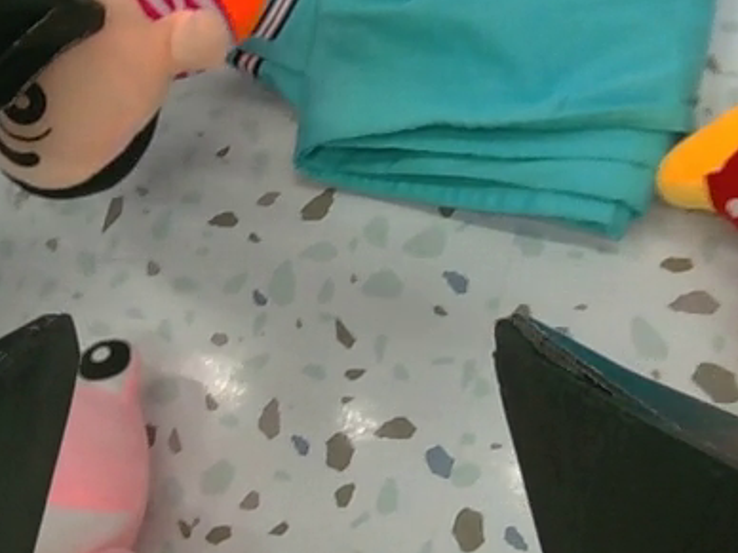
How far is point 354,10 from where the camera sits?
1.383ft

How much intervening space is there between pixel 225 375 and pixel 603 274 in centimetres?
20.3

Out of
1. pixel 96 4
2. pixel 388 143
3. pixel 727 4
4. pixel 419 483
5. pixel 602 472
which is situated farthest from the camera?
pixel 727 4

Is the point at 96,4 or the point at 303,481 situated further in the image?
the point at 303,481

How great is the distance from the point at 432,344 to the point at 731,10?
0.245 metres

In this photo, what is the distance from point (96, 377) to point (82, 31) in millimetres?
164

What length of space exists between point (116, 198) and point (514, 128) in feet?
0.821

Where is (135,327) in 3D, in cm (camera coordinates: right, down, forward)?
(-13.6, 3.0, 42.9)

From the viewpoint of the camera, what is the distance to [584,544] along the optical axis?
4.34 inches

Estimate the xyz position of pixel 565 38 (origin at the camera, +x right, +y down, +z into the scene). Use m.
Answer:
(0.099, -0.120, 0.383)

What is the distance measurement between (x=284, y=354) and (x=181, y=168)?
0.472 feet

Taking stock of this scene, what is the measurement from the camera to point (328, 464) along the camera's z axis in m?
0.379

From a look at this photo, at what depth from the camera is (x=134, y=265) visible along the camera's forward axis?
1.457 ft

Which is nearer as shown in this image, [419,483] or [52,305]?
[419,483]

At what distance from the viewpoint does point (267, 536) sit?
372 millimetres

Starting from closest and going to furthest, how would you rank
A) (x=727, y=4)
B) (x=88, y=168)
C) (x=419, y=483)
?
(x=88, y=168)
(x=419, y=483)
(x=727, y=4)

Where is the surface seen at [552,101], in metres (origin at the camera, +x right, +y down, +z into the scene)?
(0.089, -0.086, 0.373)

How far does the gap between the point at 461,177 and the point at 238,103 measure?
0.535ft

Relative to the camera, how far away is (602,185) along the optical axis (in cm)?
36.4

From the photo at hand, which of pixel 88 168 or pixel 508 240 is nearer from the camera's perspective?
pixel 88 168

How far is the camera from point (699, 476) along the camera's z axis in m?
0.080

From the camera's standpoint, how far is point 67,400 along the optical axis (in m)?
0.140

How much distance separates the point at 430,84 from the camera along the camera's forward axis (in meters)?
0.397
